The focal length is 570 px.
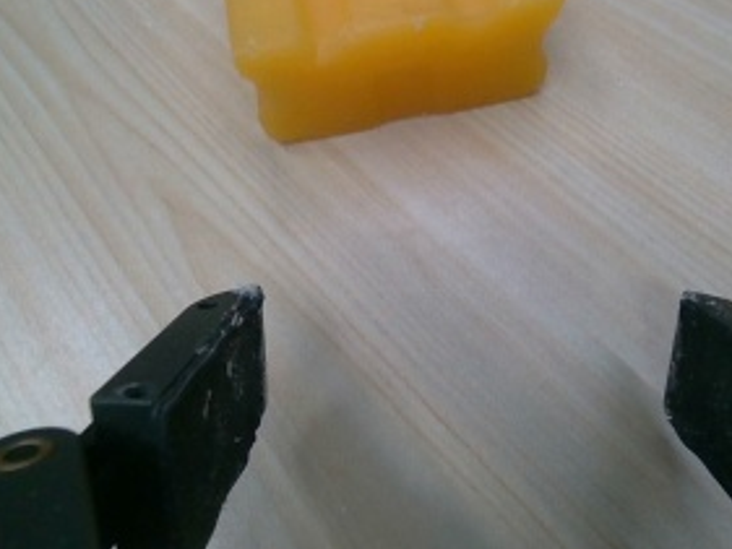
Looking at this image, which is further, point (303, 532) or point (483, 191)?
point (483, 191)

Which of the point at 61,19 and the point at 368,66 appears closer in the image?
the point at 368,66

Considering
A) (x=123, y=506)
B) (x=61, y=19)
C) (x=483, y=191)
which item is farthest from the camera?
(x=61, y=19)

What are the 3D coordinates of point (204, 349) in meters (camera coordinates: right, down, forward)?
(-0.020, 0.010, 0.074)

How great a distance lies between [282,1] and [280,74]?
0.67 inches

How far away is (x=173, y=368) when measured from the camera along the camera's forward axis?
0.228ft

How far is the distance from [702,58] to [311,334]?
0.410 feet

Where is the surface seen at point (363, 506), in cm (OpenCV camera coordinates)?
(0.0, 4.5, 10.9)

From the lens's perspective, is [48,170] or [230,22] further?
[48,170]

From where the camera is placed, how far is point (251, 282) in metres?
0.131

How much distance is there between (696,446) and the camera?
82 mm

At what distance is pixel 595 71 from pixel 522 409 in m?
0.092

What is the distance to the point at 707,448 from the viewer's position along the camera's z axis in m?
0.079

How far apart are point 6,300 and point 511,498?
0.393ft

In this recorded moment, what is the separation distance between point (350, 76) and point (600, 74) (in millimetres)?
67

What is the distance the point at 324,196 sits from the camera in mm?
138

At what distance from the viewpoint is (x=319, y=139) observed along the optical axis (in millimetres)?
145

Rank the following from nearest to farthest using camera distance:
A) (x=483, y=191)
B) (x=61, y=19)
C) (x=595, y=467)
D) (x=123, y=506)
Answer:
(x=123, y=506), (x=595, y=467), (x=483, y=191), (x=61, y=19)

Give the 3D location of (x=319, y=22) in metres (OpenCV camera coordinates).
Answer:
(-0.010, -0.055, 0.124)

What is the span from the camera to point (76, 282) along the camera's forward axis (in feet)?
0.444

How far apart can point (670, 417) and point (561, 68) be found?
0.301 ft

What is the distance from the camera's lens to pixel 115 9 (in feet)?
0.561

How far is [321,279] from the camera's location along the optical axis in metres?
0.129
